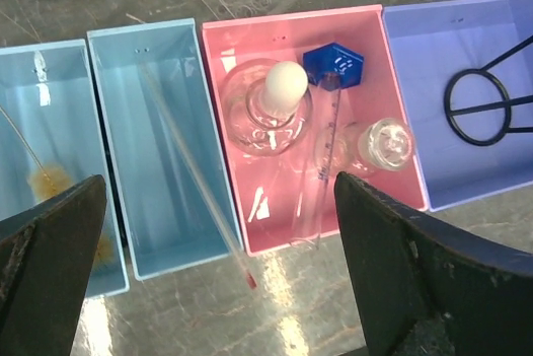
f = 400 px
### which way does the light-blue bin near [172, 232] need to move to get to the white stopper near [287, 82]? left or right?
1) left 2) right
2)

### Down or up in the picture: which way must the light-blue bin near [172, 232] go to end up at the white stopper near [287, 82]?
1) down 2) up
2)

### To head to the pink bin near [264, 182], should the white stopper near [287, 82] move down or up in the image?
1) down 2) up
1)

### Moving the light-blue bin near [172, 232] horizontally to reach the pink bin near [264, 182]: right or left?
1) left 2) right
2)

